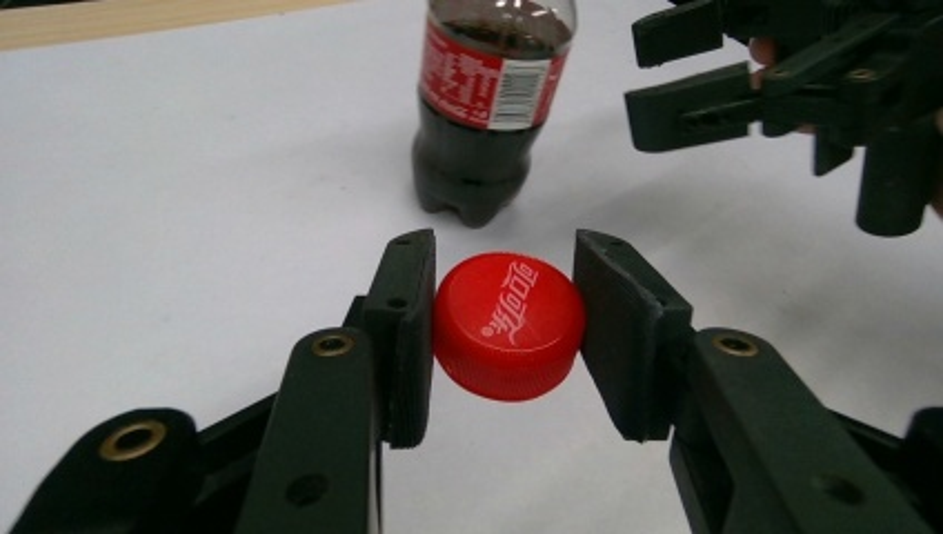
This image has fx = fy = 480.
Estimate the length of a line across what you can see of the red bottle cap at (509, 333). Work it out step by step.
Real span ≈ 3.3 cm
Opposite edges: (509, 252), (509, 401)
Span in pixels = 401 - 252 = 149 px
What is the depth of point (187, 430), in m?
0.06
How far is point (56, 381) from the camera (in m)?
0.17
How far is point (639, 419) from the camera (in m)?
0.08
